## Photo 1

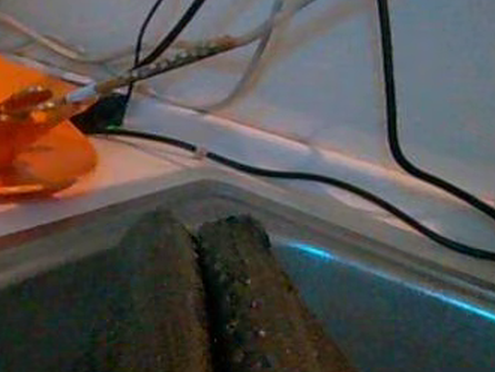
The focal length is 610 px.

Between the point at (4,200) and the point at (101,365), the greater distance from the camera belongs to the point at (4,200).
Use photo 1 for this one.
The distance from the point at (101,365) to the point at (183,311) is 0.4 inches.
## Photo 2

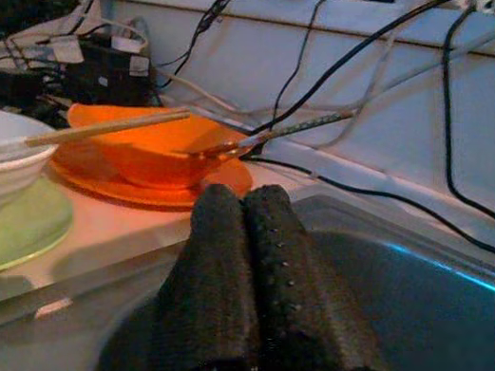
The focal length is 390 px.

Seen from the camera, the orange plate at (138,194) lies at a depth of 14.4 inches.
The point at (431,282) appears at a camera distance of 14.6 inches.
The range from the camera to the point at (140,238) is 12.1 inches.
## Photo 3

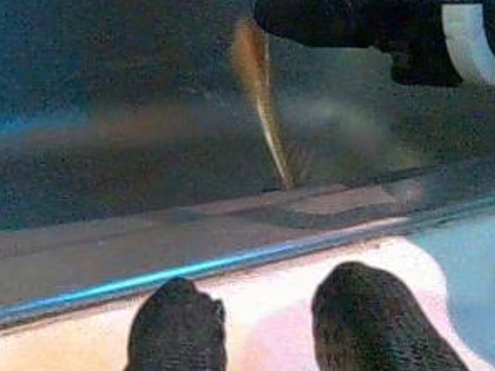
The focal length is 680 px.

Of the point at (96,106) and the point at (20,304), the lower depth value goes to the point at (20,304).
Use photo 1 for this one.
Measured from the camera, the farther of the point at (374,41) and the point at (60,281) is the point at (374,41).
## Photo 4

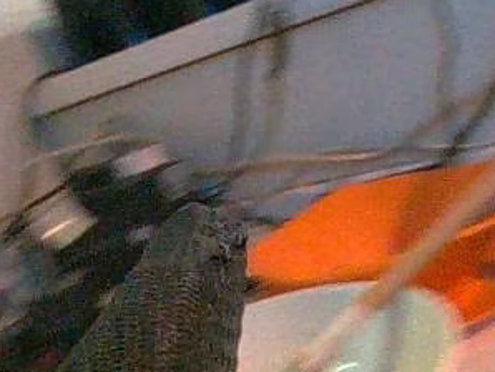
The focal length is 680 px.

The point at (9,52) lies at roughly 33.8 inches from the camera.
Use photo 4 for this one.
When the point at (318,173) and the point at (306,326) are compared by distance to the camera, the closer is the point at (306,326).
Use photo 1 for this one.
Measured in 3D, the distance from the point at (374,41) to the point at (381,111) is 2.0 inches.
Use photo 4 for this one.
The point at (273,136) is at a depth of 27.3 inches.
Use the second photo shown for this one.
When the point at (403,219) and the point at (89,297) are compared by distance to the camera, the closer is the point at (89,297).
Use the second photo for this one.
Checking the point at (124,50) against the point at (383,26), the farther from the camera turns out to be the point at (124,50).
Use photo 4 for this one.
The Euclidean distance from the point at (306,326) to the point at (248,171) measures 17.0 inches.
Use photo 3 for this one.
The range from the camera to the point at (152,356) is 3.1 inches.
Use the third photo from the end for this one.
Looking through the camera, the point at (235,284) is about 2.4 inches away.
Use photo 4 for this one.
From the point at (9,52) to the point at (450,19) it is 21.7 inches.
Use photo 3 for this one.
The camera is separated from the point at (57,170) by 18.8 inches.
